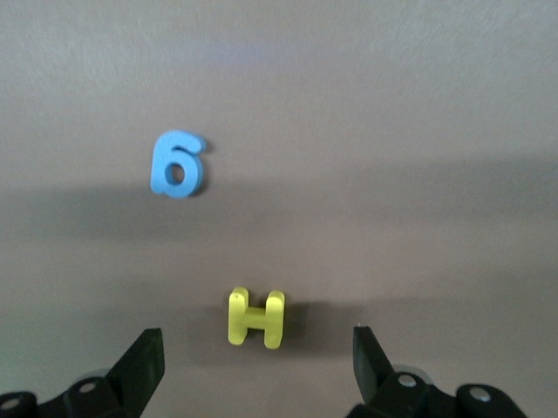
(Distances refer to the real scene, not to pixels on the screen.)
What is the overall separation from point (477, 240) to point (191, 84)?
0.533ft

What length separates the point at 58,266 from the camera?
0.195 metres

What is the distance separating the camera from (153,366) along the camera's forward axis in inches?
5.42

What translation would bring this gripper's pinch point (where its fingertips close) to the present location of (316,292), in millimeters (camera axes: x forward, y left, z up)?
(21, -30, 15)

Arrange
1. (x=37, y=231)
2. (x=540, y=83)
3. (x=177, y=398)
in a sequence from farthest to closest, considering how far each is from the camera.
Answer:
(x=177, y=398), (x=37, y=231), (x=540, y=83)

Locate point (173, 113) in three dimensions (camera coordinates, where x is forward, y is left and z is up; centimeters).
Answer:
(16.7, 5.3, 4.8)

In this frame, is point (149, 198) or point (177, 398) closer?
point (149, 198)

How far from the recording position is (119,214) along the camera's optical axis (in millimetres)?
183

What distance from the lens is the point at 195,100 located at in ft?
0.538

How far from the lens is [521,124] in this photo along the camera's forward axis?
6.09 inches

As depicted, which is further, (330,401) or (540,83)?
(330,401)

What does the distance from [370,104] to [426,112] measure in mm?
26

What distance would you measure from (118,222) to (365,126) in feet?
0.459

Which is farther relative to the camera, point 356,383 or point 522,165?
point 356,383

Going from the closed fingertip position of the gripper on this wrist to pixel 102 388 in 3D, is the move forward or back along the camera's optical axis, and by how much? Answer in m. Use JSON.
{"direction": "back", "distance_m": 0.061}

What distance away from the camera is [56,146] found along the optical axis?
0.176 metres

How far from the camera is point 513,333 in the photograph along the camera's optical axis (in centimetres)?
18.1

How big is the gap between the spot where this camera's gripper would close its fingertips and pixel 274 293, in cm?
2.6

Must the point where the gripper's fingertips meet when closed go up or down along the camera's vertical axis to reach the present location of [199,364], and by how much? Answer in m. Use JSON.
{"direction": "down", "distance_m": 0.034}

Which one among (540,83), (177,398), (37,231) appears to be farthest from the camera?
(177,398)

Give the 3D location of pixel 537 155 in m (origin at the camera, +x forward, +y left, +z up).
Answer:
(0.158, -0.121, 0.026)

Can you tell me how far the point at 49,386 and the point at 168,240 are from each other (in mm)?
137

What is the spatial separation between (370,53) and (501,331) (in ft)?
0.529

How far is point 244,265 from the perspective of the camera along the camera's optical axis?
0.605 ft

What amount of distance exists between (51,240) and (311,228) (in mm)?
147

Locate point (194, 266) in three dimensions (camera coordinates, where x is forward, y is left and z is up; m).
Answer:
(0.187, 0.048, -0.031)

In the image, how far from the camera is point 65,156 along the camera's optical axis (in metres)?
0.177
